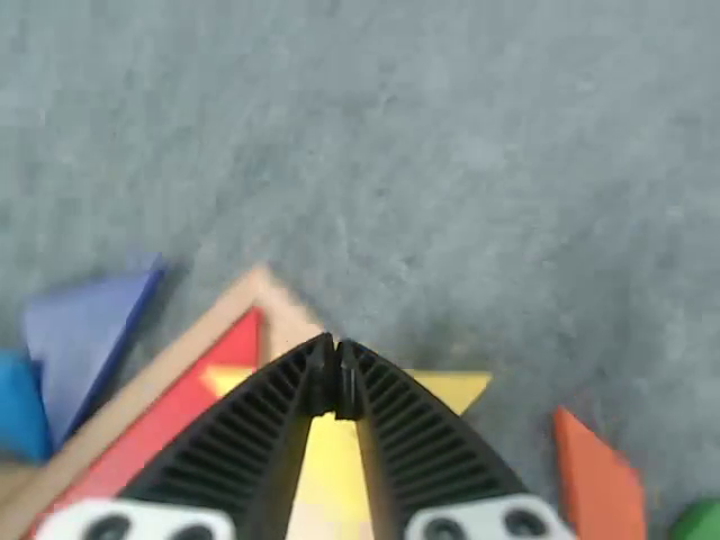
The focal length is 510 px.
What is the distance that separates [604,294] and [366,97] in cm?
12.6

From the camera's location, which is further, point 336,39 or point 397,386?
point 336,39

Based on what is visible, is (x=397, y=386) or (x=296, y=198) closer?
(x=397, y=386)

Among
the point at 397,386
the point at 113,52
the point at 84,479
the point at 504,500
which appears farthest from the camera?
the point at 113,52

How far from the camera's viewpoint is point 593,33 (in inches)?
9.02

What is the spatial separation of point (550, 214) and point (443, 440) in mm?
142

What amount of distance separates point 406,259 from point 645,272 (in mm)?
99

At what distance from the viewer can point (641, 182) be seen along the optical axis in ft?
0.710

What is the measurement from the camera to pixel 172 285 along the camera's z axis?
18.8 cm

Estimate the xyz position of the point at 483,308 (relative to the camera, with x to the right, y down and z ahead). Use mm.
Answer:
(44, 15, 198)

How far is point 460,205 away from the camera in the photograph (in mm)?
205

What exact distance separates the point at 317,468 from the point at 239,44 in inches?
6.63

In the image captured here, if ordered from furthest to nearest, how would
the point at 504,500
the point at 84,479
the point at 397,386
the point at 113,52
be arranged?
1. the point at 113,52
2. the point at 84,479
3. the point at 397,386
4. the point at 504,500

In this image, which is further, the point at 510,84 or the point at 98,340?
the point at 510,84

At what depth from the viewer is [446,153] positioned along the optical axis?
0.209 m

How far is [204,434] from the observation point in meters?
0.091

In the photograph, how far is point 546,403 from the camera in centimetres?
19.3

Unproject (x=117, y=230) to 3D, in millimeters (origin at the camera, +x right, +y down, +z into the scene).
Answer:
(-94, -15, 190)

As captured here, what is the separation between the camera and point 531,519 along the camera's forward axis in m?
0.075

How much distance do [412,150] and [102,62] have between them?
0.418 ft

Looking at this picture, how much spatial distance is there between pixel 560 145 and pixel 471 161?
0.040 m

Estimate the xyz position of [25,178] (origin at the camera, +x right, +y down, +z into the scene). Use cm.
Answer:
(-12.9, -3.4, 19.0)

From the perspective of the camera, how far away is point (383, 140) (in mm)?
207
